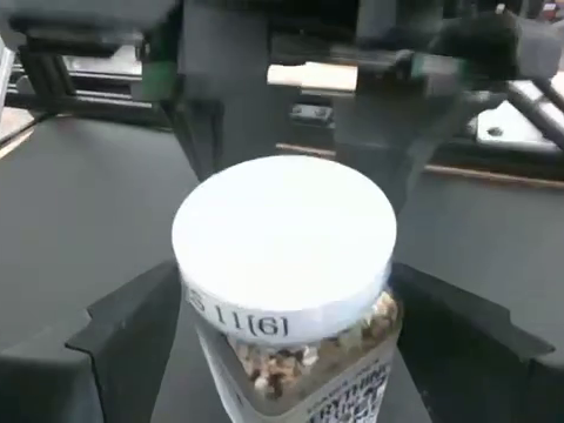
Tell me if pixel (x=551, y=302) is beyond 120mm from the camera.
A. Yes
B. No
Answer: A
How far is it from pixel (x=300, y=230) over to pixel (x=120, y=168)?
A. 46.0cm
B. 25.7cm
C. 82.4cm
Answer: B
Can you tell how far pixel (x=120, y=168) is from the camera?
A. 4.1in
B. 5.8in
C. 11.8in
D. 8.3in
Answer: C
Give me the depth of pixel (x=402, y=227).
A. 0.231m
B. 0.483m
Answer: A
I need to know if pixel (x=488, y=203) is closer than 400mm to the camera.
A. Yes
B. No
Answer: A
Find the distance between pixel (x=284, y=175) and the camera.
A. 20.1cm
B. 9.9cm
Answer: B
